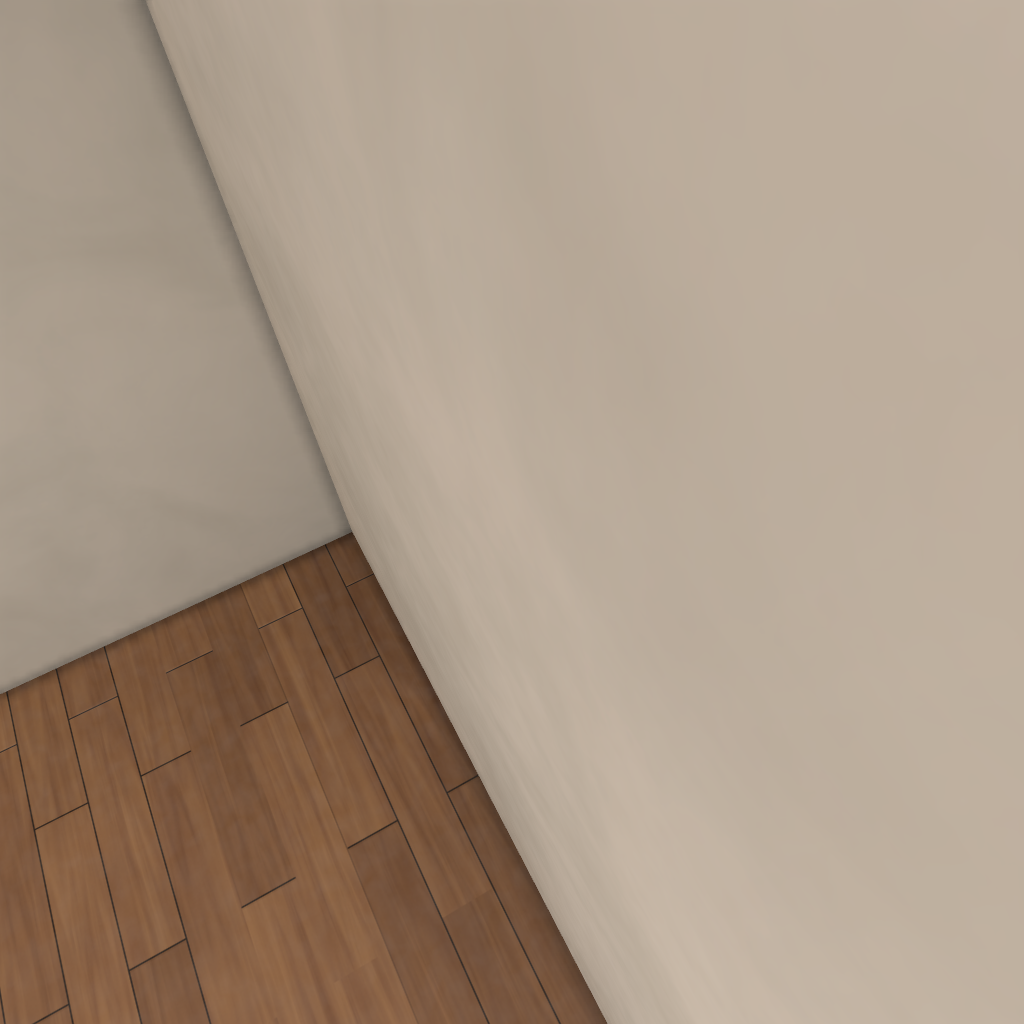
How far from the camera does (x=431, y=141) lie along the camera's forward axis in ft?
1.080

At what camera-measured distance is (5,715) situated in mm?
1959

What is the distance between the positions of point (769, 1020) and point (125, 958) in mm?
1651

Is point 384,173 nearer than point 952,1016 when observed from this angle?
No

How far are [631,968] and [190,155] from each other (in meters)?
1.288

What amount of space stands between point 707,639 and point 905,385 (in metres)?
0.157

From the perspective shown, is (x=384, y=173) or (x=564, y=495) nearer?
(x=564, y=495)

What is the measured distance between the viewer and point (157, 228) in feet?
4.355

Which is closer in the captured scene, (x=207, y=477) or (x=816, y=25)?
(x=816, y=25)

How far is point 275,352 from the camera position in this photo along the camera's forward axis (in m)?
1.632

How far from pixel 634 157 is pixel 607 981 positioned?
1.266 m

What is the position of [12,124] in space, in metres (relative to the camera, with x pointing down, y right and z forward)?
(-0.535, -0.690, 1.121)

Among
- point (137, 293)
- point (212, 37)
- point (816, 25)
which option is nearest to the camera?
point (816, 25)

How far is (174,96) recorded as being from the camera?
1.195m

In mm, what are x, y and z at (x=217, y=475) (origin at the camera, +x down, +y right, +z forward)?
(-81, -655, 1805)

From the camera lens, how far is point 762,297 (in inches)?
7.12

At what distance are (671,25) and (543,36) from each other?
59 mm

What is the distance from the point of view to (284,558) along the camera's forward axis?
2.148m

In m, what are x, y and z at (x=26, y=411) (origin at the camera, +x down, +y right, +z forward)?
(-0.180, -0.871, 1.456)

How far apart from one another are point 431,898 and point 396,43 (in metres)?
1.701

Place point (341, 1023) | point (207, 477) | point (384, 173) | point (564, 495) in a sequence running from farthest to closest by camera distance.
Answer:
point (207, 477)
point (341, 1023)
point (384, 173)
point (564, 495)

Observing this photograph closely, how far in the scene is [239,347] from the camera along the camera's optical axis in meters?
1.580

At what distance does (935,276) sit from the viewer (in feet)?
0.449
